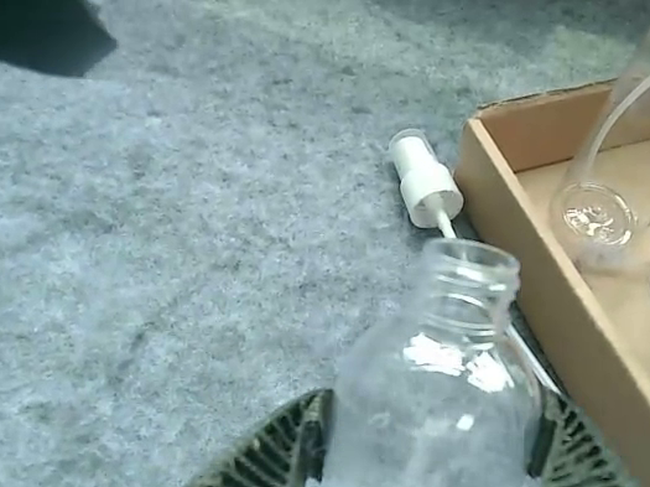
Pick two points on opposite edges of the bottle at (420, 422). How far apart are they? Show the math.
True size ~ 4.0 cm
Opposite edges: (336, 406), (525, 444)
Size in pixels = sqrt((525 - 336)**2 + (444 - 406)**2) = 193 px
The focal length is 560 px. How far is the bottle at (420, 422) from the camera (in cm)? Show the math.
Depth = focal length * true size / size in pixels = 560 * 4.0 / 193 = 11.6 cm
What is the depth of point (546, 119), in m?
0.235
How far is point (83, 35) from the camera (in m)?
0.269
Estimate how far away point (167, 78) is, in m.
0.261
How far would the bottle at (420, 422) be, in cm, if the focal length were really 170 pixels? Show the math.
Depth = focal length * true size / size in pixels = 170 * 4.0 / 193 = 3.5 cm
